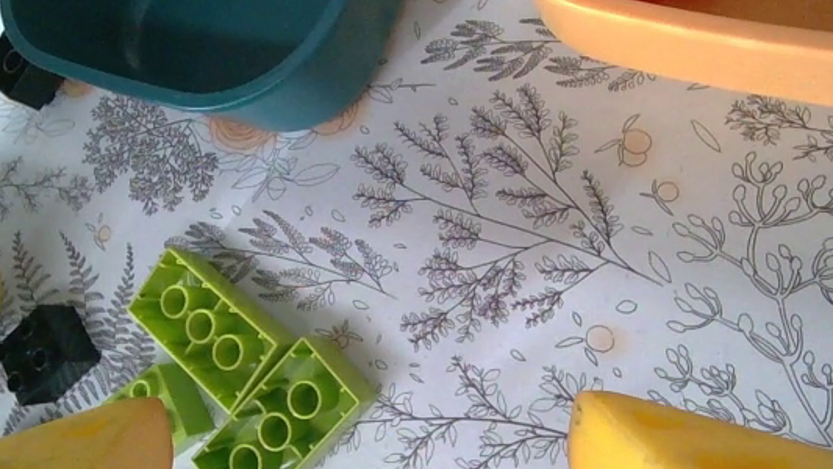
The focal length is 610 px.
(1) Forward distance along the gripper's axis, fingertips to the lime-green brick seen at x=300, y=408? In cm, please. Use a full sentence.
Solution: In the pointing direction, the distance still to close between the jaws and the lime-green brick seen at x=300, y=408 is 9.3 cm.
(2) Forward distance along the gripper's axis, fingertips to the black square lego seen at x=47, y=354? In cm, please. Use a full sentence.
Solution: In the pointing direction, the distance still to close between the jaws and the black square lego seen at x=47, y=354 is 13.4 cm.
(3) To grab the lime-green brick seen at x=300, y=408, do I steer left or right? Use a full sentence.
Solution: With the gripper as reference, the lime-green brick seen at x=300, y=408 sits to the left.
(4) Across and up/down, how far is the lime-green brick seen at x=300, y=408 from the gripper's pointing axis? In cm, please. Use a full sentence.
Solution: Aligning the claw with the lime-green brick seen at x=300, y=408 in the gripper frame takes 2.2 cm to the left and 8.7 cm down.
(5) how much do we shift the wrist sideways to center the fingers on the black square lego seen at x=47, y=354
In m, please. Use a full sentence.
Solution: The side-to-side move that centers the gripper on the black square lego seen at x=47, y=354 is 0.133 m to the left.
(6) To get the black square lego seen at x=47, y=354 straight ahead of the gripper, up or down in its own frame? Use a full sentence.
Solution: In gripper coordinates, the vertical direction toward the black square lego seen at x=47, y=354 is down.
